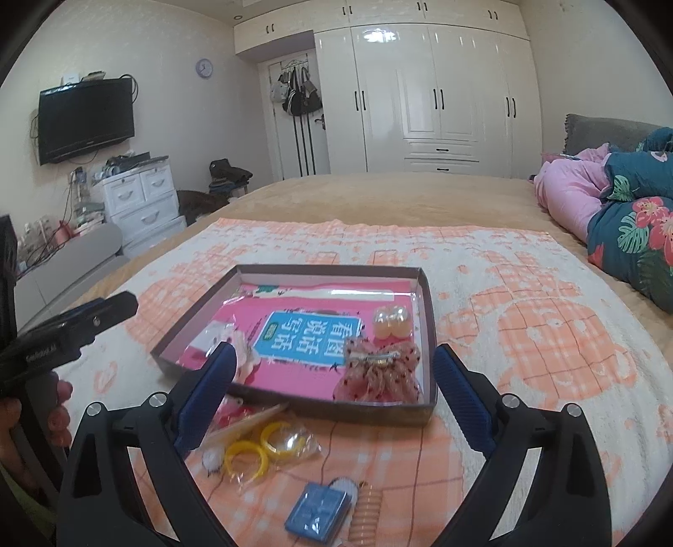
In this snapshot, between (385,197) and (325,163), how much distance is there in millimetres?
2433

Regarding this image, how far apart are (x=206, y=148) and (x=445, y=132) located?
7.763ft

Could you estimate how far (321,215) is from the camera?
2.469 feet

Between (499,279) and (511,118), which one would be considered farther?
(511,118)

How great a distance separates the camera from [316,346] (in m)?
0.290

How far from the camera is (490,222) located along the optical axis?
615 millimetres

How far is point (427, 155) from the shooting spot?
2289 mm

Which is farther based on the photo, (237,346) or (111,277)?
(111,277)

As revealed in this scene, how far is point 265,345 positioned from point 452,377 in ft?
0.826

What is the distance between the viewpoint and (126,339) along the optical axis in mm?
309

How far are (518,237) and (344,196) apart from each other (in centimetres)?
65.8

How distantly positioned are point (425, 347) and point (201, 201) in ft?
5.952

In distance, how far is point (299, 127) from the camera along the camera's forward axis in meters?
2.926

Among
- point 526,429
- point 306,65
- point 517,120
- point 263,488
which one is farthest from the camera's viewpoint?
point 306,65

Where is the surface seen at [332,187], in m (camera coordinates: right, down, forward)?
(-0.006, -0.433, 1.208)

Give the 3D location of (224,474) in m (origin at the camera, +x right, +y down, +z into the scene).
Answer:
(-0.090, 0.164, 0.152)

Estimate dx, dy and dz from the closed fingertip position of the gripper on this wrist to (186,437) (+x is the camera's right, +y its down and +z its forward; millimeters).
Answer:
(-46, 12, -72)

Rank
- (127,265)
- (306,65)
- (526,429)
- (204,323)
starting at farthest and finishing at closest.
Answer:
(306,65), (127,265), (204,323), (526,429)

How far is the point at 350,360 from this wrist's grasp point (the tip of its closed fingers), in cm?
11.6

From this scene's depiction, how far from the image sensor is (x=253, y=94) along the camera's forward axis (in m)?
2.633

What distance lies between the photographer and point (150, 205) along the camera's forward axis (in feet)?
4.224

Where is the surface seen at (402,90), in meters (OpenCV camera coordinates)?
(0.687, -1.855, 2.018)

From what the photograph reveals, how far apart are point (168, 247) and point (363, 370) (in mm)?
711

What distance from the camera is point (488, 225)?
59.7cm

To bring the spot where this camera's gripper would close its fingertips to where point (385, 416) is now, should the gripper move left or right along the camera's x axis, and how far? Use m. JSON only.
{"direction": "right", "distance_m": 0.041}

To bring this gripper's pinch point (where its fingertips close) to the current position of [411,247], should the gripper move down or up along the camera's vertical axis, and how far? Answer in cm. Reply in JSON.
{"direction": "up", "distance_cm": 9.3}

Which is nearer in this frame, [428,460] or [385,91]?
[428,460]
